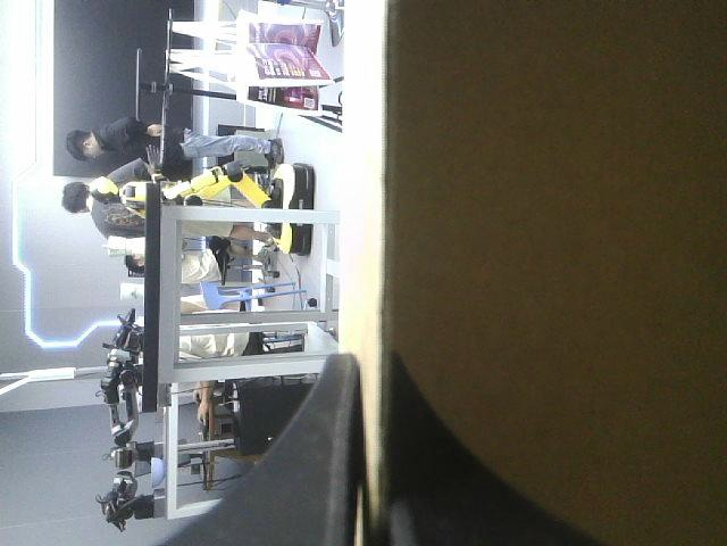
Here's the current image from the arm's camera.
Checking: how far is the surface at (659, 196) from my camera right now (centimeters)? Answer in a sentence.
The surface at (659, 196) lies at roughly 10.0 cm from the camera.
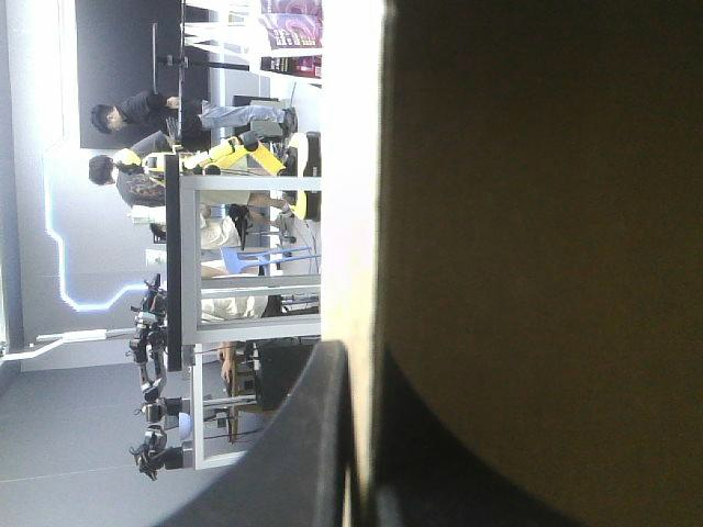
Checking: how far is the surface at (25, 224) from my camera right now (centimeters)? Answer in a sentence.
The surface at (25, 224) lies at roughly 456.0 cm from the camera.
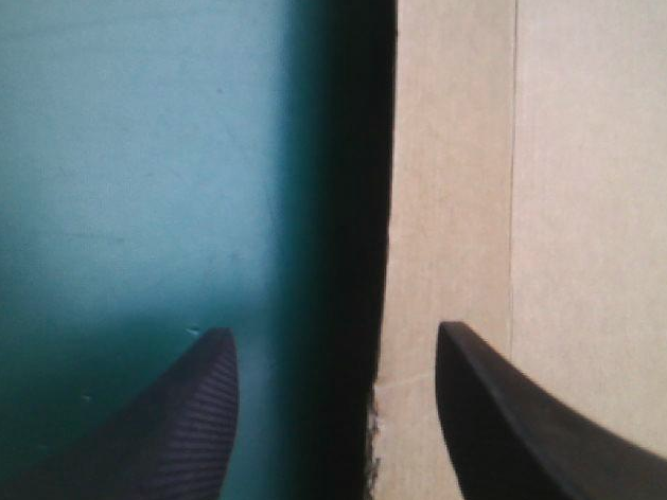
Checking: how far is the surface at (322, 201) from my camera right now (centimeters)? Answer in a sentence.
The surface at (322, 201) lies at roughly 17.0 cm from the camera.
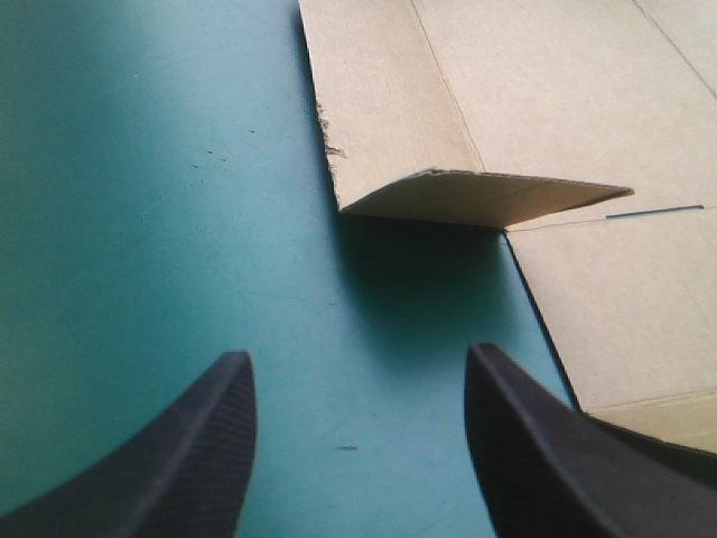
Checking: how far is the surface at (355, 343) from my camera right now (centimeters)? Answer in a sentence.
The surface at (355, 343) lies at roughly 25.9 cm from the camera.
